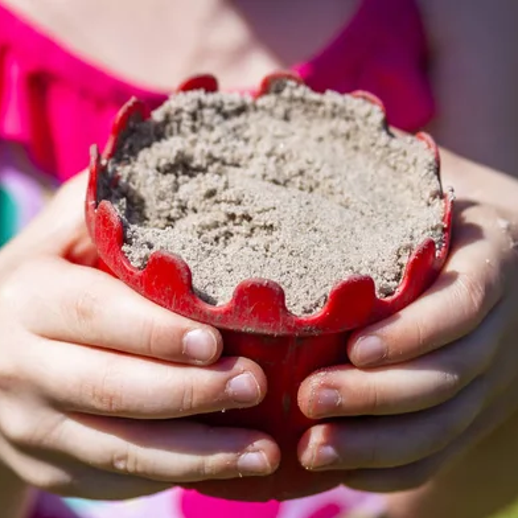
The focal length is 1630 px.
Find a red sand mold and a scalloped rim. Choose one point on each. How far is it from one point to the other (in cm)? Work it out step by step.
Red sand mold: pixel (268, 233), depth ≈ 41.2 cm
Scalloped rim: pixel (253, 291), depth ≈ 37.3 cm
Gap in the image plane ≈ 1.5 cm
Depth gap = 41.2 - 37.3 = 3.9 cm
Total distance = √(gap in the image plane² + depth gap²) = √(1.5² + 3.9²) = 4.2 cm
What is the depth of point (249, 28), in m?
0.555
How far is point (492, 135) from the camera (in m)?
0.563
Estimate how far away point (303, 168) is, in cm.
44.0
